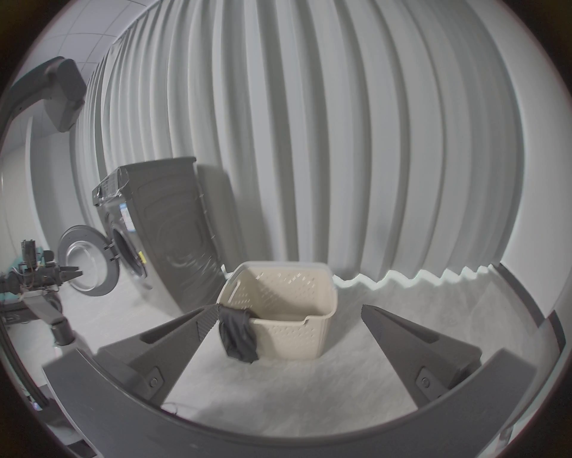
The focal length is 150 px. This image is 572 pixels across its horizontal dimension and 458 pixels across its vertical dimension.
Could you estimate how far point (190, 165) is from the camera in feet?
2.208

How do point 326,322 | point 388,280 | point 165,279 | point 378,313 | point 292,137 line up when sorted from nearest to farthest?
point 378,313
point 326,322
point 165,279
point 292,137
point 388,280

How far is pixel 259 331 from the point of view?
0.444 metres

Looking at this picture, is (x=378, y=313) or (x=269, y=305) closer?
(x=378, y=313)

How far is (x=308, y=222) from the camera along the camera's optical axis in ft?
2.719

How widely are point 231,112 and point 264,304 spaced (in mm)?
1015

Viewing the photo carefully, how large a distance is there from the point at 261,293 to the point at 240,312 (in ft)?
1.013

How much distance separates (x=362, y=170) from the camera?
0.670m

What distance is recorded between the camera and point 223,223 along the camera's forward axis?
3.153 feet

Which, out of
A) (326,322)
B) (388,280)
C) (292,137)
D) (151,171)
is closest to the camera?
(326,322)

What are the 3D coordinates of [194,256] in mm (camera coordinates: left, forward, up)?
(476, 719, -149)

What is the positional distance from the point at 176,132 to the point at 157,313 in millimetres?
1175

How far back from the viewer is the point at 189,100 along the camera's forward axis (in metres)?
0.635

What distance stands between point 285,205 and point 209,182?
0.482 metres

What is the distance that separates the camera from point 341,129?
62.8 centimetres

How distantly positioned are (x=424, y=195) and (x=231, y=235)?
1.177 meters

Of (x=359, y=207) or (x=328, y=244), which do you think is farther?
(x=328, y=244)

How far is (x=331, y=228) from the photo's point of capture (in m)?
0.871

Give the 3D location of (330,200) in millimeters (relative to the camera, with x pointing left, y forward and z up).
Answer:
(-237, 814, 149)

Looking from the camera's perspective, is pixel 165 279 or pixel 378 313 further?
pixel 165 279

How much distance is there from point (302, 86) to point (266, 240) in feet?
2.869

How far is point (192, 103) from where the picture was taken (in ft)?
2.121

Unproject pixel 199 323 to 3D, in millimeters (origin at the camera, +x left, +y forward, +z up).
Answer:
(50, 73, -55)
